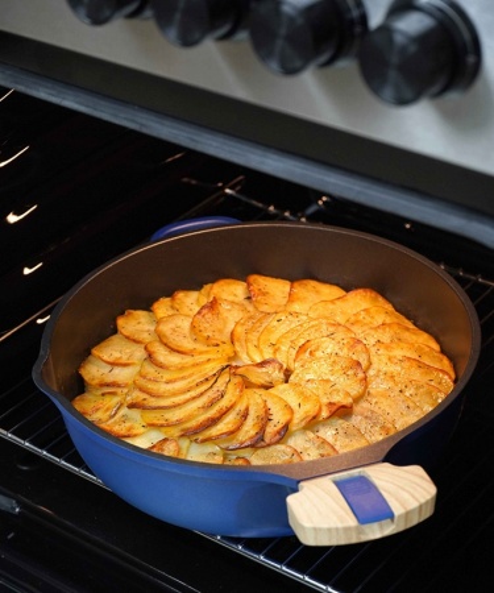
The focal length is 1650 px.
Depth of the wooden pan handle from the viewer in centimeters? Around 92 centimetres
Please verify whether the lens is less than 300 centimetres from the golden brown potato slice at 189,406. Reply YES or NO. YES
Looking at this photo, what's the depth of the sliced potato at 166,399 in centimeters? Around 110 centimetres
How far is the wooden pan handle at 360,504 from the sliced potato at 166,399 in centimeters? Around 22 centimetres
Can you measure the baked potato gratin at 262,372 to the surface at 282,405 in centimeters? Around 5 centimetres
